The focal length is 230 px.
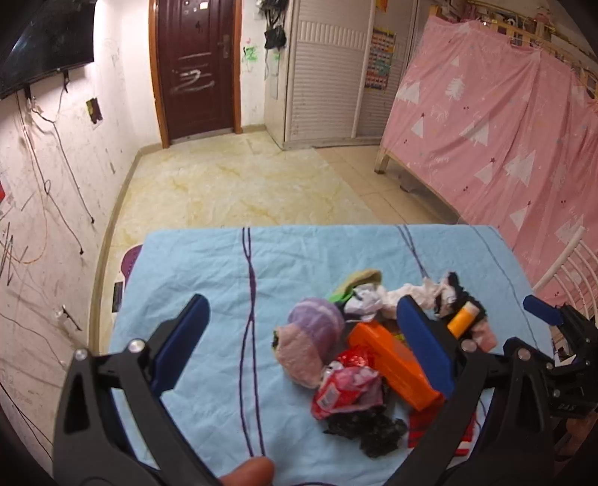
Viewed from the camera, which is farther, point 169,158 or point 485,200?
point 169,158

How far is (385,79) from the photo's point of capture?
187.2 centimetres

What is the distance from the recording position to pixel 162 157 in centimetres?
189.6

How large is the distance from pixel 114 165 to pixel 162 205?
23.43 inches

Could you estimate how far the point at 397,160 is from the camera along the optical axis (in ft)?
5.390

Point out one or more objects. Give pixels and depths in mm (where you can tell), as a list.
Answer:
- crumpled red wrapper (344, 385): 119 mm
- table (209, 262): 235 mm
- black plastic scrap (368, 429)
- yellow tube (463, 317): 165 mm
- long orange box (392, 365): 145 mm

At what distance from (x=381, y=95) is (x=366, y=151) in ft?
2.151

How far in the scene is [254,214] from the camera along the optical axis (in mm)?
1424

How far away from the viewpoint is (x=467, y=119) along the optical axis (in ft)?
3.395

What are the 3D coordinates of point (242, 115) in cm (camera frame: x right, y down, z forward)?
(-65.6, -132.1, 222.8)

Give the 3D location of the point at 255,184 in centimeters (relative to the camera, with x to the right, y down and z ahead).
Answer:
(-35.0, -38.1, 165.0)

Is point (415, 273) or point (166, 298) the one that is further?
point (415, 273)

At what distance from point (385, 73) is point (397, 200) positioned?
1403mm

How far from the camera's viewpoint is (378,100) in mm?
2031

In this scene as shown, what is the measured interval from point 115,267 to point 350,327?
1418 millimetres

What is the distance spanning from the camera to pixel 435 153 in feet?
4.304

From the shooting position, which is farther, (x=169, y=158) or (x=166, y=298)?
(x=169, y=158)

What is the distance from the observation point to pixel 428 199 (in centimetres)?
160.9
